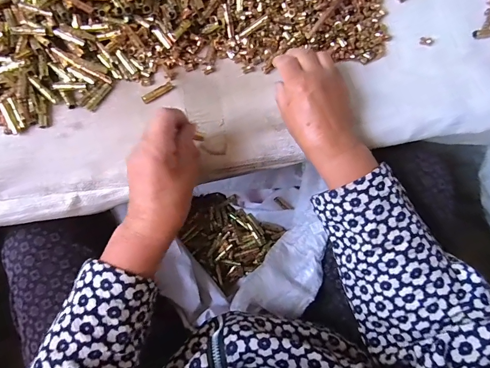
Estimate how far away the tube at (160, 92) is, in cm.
40.1
